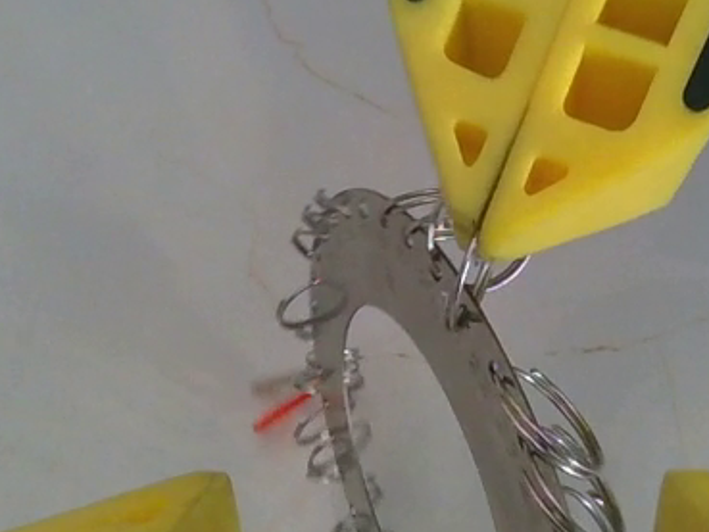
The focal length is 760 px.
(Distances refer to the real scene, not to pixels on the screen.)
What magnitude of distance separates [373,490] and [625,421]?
9.5cm

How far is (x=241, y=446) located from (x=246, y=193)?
0.12 m

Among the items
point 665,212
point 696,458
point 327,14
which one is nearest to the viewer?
point 696,458

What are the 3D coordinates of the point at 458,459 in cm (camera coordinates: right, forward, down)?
(3.8, 27.5, 7.0)

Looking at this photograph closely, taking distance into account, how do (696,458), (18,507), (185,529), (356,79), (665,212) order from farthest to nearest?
(356,79)
(665,212)
(18,507)
(696,458)
(185,529)

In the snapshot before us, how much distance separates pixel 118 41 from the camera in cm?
41.5

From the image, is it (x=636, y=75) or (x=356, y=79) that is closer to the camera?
(x=636, y=75)

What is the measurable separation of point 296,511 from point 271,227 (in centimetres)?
12.3

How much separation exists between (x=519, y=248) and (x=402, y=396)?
7.38 inches

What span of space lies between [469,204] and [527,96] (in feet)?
0.06

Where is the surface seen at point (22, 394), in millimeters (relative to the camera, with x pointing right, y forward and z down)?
(-130, 314, 50)

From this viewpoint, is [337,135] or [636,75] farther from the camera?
[337,135]

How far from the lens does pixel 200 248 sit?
0.34 meters

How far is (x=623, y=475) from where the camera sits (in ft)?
0.86

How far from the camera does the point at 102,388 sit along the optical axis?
0.31 m

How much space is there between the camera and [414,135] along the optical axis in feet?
1.16

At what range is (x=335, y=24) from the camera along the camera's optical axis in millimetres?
401

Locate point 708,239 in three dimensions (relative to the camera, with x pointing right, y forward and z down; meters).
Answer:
(0.149, 0.305, -0.011)

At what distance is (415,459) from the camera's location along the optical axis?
27.8 centimetres

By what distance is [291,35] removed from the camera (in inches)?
15.77

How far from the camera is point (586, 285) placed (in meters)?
0.30

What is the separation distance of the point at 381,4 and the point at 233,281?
179 millimetres
